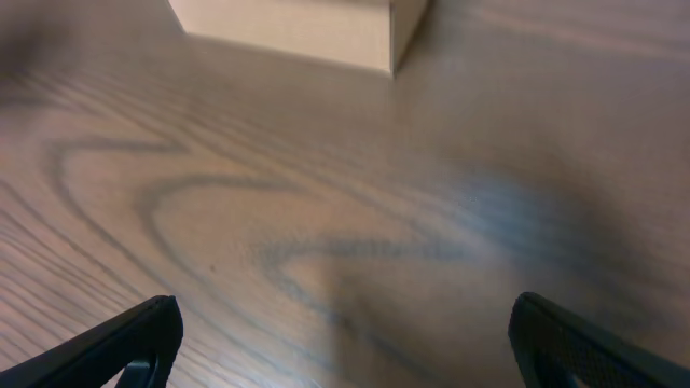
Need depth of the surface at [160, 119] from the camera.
Looks like 260 millimetres.
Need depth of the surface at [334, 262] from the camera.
Looks like 192 millimetres.
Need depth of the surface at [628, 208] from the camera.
Looks like 187 millimetres.
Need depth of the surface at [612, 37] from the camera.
Looks like 247 millimetres.
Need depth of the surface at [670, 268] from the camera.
Looks like 171 millimetres.
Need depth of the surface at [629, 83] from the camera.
Looks like 226 millimetres.
